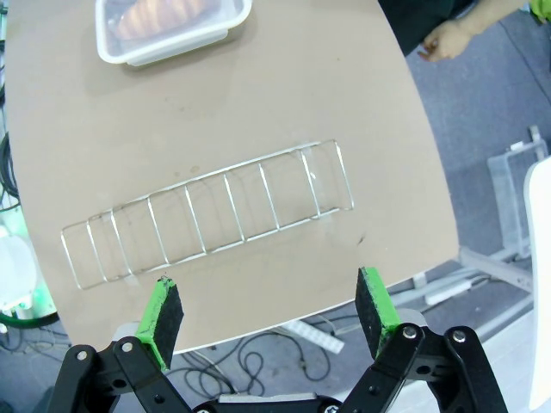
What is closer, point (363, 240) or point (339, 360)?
point (363, 240)

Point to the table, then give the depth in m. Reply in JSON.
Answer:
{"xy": [387, 112], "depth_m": 0.378}

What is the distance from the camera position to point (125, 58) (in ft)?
0.989

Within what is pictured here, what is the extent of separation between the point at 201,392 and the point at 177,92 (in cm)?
139.8

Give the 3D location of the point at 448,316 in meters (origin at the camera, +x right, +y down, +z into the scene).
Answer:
(0.863, 0.517, 1.338)

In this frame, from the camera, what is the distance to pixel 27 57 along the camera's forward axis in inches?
13.64

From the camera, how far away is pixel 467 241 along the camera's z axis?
51.89 inches

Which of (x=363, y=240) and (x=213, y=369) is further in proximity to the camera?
(x=213, y=369)

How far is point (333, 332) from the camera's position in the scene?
4.278ft

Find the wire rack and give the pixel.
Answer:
(211, 214)

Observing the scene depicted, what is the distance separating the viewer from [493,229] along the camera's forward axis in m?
1.321

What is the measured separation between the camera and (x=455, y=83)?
1.248 metres

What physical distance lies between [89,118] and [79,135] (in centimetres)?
2.8

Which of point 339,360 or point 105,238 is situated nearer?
point 105,238

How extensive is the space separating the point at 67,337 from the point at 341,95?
1683 mm

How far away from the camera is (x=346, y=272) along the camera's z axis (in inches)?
15.37

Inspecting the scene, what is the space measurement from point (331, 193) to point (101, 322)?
36.7cm

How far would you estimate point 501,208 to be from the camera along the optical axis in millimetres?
1307

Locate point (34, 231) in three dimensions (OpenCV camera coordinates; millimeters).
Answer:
(-362, 29, 370)
